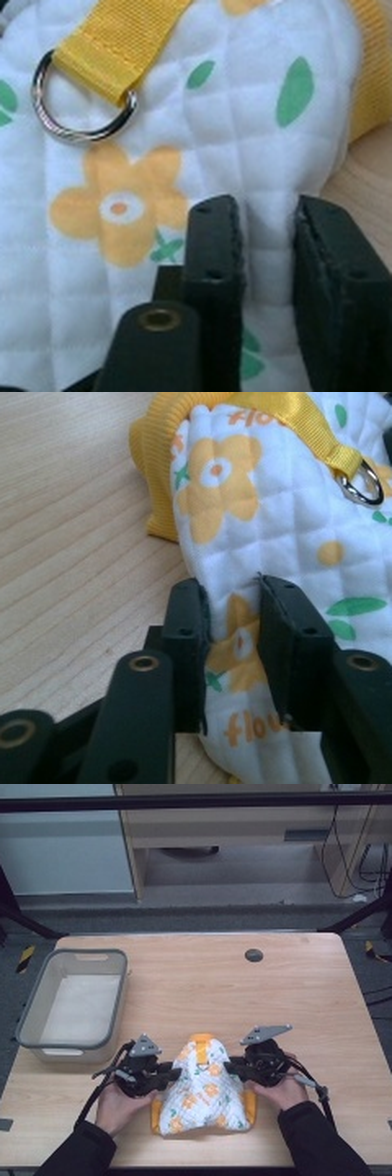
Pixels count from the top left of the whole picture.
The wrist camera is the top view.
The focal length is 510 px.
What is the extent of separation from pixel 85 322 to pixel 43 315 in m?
0.011

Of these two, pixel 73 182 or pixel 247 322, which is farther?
pixel 73 182

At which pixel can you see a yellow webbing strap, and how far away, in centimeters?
(142, 1), 11.6 centimeters

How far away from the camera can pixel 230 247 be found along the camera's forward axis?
0.079 metres

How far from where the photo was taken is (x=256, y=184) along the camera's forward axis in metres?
0.095

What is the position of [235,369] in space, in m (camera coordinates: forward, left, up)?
(0.074, -0.006, -0.026)

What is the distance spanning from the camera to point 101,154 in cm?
11.7

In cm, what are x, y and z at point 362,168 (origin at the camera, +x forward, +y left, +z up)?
(15.1, -5.0, 0.8)

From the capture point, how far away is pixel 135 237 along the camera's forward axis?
0.368 ft

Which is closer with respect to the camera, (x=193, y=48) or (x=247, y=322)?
(x=247, y=322)

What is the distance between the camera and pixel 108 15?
117 millimetres

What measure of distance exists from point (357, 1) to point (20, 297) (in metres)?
0.107

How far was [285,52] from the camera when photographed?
0.355 feet

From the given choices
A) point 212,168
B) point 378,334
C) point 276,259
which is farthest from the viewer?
point 212,168

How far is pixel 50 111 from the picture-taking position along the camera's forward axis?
0.380 ft

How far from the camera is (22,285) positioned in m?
0.106

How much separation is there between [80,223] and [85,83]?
0.103ft

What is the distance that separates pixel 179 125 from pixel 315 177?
0.036 metres
